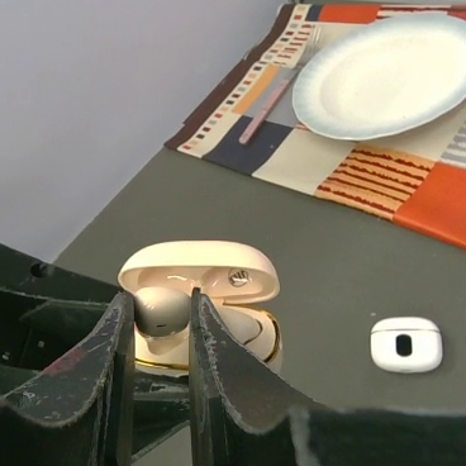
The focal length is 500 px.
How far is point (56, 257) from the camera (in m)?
0.731
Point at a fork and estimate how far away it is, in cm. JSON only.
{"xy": [272, 101], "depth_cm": 67.4}
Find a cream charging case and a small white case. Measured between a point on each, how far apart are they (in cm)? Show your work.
Cream charging case: pixel (231, 272), depth ≈ 15.8 cm
Small white case: pixel (404, 343), depth ≈ 39.4 cm
Offset in the image plane ≈ 17.9 cm
Depth offset = 39.4 - 15.8 = 23.6 cm
Straight-line distance = √(offset in the image plane² + depth offset²) = √(17.9² + 23.6²) = 29.6 cm
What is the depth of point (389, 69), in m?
0.589
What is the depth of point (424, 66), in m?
0.561
